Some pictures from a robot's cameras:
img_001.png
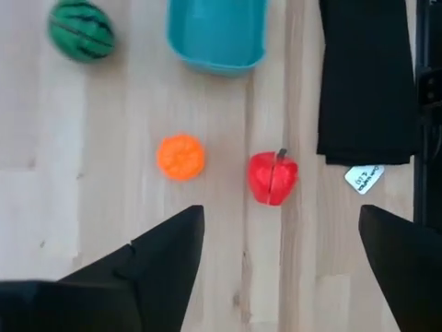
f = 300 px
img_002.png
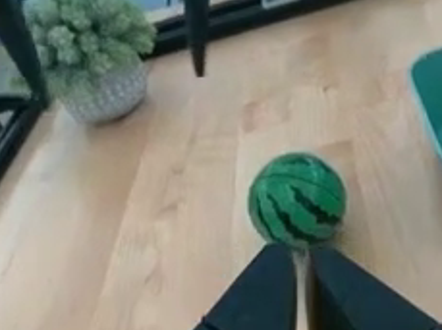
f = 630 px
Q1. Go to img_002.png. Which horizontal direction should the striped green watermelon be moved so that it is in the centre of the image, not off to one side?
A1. left

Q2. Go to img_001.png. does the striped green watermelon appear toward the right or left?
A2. left

